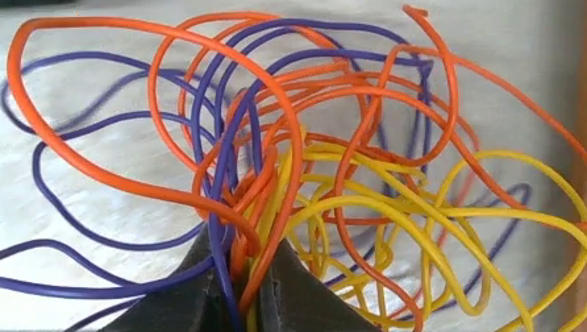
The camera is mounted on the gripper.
Comparing pixel (273, 186) with pixel (571, 324), the nearer to the camera is pixel (273, 186).
Pixel (325, 250) lies at roughly 181 millimetres from the camera.
The picture puts pixel (461, 281) at a depth of 210 millimetres.
Going straight from pixel (541, 257) to pixel (0, 32) covers 198 millimetres.
How much farther pixel (541, 257) is than pixel (1, 104) from the camera: 43 millimetres.
